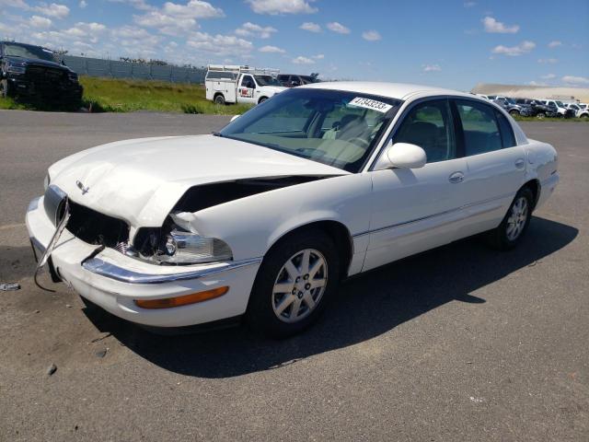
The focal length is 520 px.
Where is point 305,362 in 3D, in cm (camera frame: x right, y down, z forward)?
(6, 84, 310)

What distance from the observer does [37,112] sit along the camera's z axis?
618 inches

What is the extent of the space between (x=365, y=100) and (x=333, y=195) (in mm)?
1145

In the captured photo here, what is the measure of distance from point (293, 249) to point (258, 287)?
1.01 feet

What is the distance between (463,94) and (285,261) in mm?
2651

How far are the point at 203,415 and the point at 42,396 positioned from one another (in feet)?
2.69

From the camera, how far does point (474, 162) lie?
442 centimetres

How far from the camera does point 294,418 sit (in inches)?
103

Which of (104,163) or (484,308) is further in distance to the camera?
(484,308)

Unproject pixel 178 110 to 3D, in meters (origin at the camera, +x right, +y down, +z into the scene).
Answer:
(-4.87, -4.60, 21.78)

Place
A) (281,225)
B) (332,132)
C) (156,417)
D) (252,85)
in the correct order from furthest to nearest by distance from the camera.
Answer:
(252,85), (332,132), (281,225), (156,417)

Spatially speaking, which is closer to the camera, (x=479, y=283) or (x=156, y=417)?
(x=156, y=417)

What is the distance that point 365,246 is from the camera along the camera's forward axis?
3566mm

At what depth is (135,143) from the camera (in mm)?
3936

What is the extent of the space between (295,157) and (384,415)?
71.1 inches

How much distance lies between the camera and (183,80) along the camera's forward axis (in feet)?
210

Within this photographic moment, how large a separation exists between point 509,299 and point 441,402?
1746 mm

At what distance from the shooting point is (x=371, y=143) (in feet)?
12.2

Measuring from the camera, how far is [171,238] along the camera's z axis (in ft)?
9.00

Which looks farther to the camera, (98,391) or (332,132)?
(332,132)

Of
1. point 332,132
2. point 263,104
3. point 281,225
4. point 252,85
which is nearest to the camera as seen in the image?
point 281,225

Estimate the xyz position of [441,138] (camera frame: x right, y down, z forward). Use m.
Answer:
(1.20, -0.68, 4.27)

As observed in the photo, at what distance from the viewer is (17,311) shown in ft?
11.1
